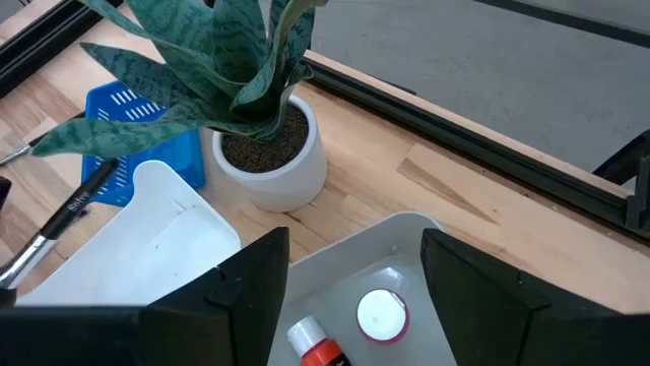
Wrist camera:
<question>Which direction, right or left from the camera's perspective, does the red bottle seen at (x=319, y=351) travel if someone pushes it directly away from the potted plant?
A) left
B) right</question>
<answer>B)</answer>
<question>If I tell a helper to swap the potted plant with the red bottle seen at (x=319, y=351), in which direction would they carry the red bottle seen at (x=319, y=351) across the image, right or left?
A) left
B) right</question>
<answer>A)</answer>
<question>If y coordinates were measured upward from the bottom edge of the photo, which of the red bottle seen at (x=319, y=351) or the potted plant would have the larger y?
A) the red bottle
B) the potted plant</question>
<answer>B)</answer>
